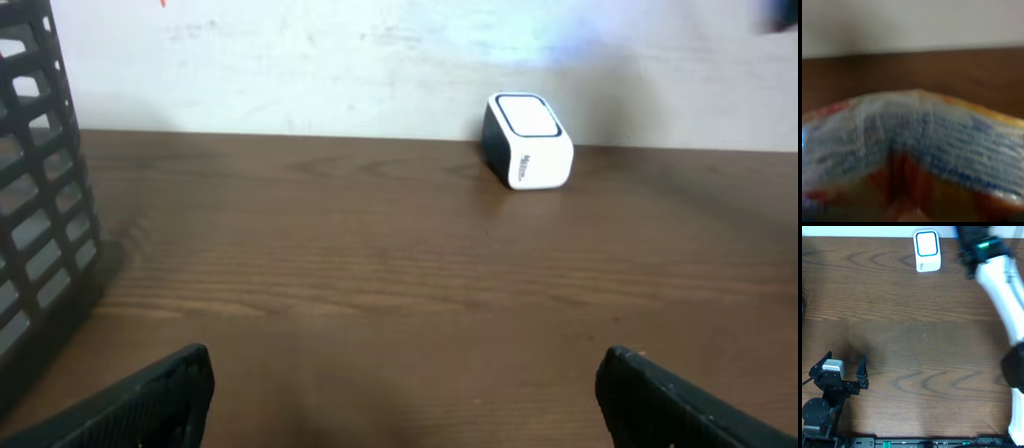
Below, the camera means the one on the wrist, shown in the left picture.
Prompt: Would the small white box at [528, 141] make it through a 20 centimetres-wide passage? True or false?
Response: true

Prompt: From this vantage point, how far off is the small white box at [528, 141]?
Response: approximately 48.8 centimetres

